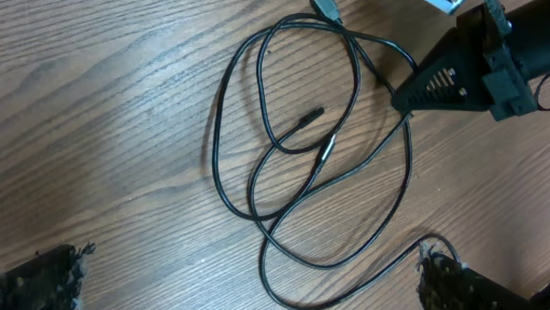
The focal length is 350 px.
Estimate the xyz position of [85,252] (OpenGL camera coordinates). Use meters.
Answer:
(-0.155, -0.080, -0.279)

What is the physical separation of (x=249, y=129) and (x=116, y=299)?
0.19 meters

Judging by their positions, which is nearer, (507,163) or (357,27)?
(357,27)

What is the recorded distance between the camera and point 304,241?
0.36m

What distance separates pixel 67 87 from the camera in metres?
0.26

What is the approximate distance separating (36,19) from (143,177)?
0.14 metres

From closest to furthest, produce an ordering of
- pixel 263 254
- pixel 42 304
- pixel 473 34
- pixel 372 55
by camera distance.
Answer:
pixel 42 304, pixel 473 34, pixel 263 254, pixel 372 55

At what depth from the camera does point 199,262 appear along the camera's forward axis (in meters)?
0.32

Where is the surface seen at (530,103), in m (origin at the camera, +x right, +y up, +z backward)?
(0.187, 0.038, -0.264)

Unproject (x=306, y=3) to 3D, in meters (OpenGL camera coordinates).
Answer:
(0.029, 0.144, -0.329)

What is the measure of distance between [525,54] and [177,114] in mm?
274

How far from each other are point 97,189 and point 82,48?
11.2cm

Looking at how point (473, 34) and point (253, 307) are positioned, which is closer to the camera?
point (473, 34)

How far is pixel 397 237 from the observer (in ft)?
1.34

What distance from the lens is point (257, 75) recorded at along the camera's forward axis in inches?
12.35

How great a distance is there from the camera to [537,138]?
486mm

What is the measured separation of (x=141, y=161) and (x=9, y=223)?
10.7 cm

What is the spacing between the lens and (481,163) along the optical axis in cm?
44.9

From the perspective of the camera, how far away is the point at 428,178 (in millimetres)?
417

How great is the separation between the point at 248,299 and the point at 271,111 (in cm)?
18.4

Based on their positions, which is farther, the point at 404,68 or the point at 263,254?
the point at 404,68

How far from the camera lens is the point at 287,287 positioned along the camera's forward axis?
0.36 metres

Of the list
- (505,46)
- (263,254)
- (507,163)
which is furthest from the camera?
(507,163)
